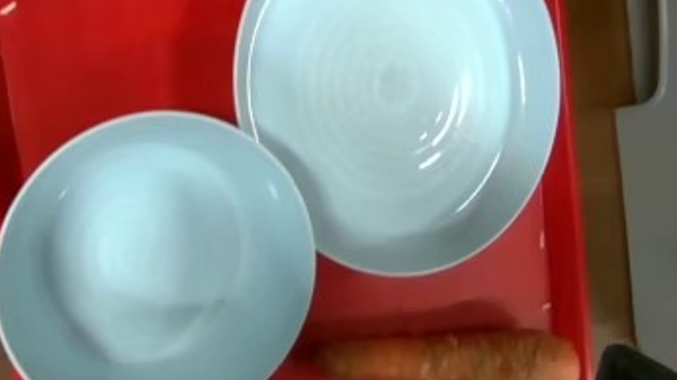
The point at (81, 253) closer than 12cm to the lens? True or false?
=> False.
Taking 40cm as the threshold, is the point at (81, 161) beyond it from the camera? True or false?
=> False.
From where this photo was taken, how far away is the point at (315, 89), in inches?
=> Around 11.9in.
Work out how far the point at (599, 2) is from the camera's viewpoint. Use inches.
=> 15.2in or so.
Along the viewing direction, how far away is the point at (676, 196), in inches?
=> 15.0in or so.
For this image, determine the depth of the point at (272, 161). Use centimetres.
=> I'd estimate 24.4cm.
